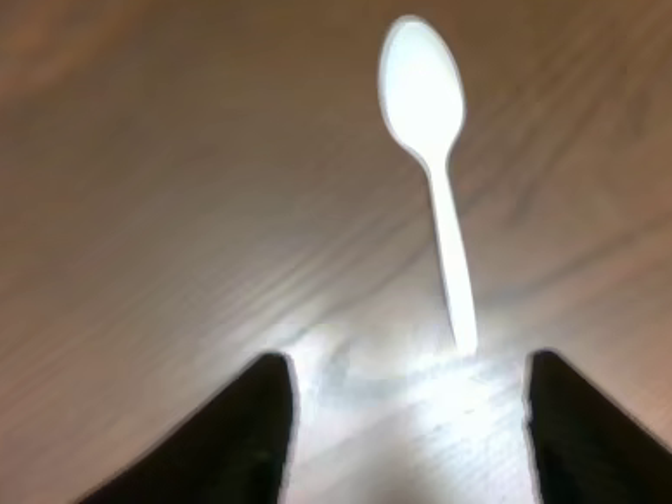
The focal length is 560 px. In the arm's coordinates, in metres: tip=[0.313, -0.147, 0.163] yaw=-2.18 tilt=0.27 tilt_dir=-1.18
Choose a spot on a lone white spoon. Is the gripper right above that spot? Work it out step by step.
Lone white spoon: at (432, 167)
Where the gripper would land: (345, 189)
Gap right in the image ~ 0.042 m
Gap up in the image ~ 0.010 m
Image right, in the arm's axes = (cos(yaw), sin(yaw)) = (cos(-2.18), sin(-2.18)) = (-0.572, -0.820)
Image up, in the arm's axes = (-sin(yaw), cos(yaw)) = (0.820, -0.572)
Move = gap right * image right + gap up * image up = 0.042 * (-0.572, -0.820) + 0.010 * (0.820, -0.572) = (-0.016, -0.040) m
Goal = tip + move = (0.313, -0.147) + (-0.016, -0.040) = (0.297, -0.187) m
Length of the move = sqrt((-0.016)**2 + (-0.040)**2) = 0.043 m
Lined up (within 0.02 m)? 0.043 >= 0.02, so no
